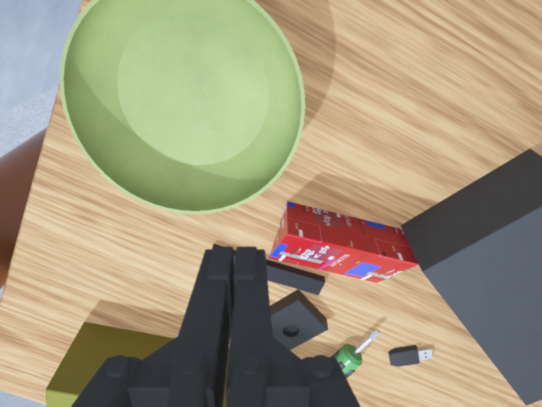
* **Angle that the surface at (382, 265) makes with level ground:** 39 deg
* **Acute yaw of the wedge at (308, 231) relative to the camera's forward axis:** 78 deg
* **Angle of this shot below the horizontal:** 61 deg
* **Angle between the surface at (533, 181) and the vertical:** 0 deg
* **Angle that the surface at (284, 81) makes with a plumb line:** 43 deg
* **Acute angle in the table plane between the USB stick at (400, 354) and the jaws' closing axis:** 14 deg
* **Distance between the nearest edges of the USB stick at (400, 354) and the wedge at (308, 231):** 8 cm
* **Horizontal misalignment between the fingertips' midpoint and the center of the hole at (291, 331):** 19 cm
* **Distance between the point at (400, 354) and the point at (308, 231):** 18 cm
